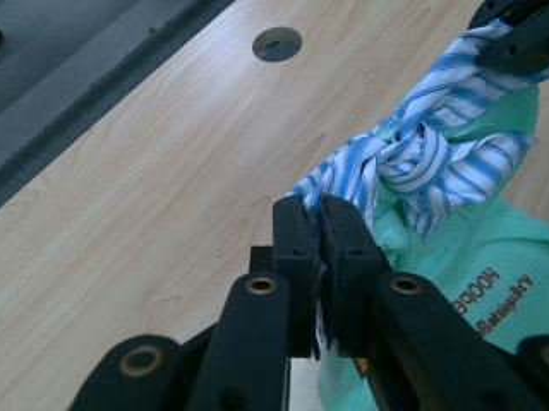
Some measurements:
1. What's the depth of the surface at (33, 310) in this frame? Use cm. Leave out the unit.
27.5
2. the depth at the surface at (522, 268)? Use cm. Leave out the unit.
23.0
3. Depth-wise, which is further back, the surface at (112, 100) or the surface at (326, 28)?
surface at (112, 100)
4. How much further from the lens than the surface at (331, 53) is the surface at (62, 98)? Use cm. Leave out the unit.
81.3
